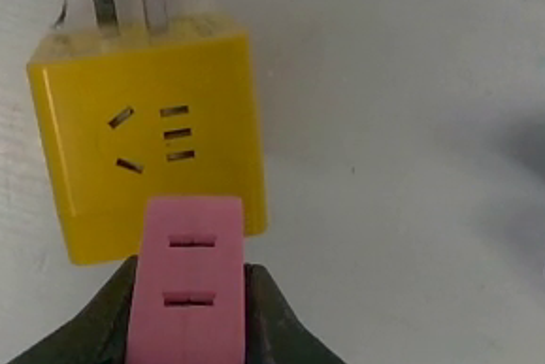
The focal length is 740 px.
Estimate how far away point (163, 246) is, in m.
0.117
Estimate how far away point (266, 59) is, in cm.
25.7
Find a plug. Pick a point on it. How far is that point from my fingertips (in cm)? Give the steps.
Where the fingertips would meet: at (201, 277), depth: about 14.9 cm
Plug: at (148, 114), depth: about 19.5 cm
Forward = object depth - fingertip depth = 19.5 - 14.9 = 4.6 cm
Right of the fingertips: about -1.6 cm
Down from the fingertips: about -3.8 cm
Total distance = sqrt(forward^2 + right^2 + down^2) = sqrt(4.6^2 + (-1.6)^2 + (-3.8)^2) = 6.2 cm
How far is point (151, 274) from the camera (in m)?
0.111
